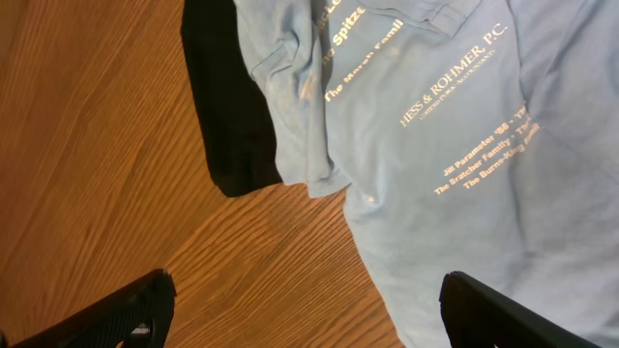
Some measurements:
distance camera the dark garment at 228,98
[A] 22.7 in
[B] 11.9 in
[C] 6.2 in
[B] 11.9 in
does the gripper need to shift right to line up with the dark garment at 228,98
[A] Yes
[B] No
[B] No
